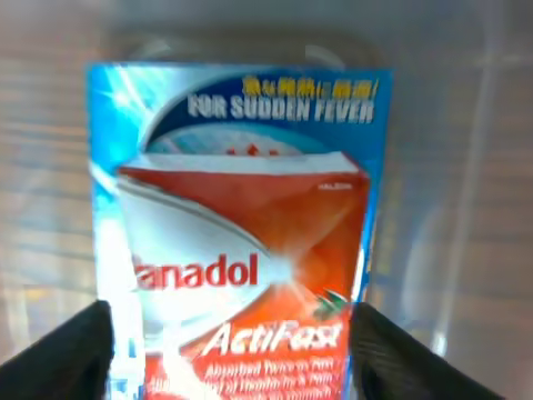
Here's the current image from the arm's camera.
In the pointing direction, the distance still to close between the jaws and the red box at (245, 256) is 1.8 centimeters.
